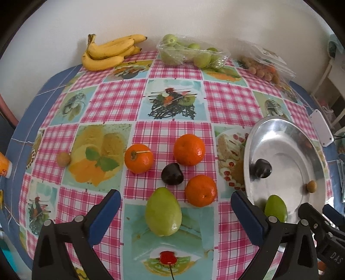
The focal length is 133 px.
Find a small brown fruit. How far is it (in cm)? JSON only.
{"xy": [63, 158], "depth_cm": 15.5}
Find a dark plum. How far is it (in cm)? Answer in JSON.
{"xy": [172, 174], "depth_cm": 15.2}
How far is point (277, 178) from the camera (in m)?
0.167
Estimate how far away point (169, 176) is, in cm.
15.2
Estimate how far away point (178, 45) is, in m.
0.289
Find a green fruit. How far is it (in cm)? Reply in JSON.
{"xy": [163, 212], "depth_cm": 11.9}
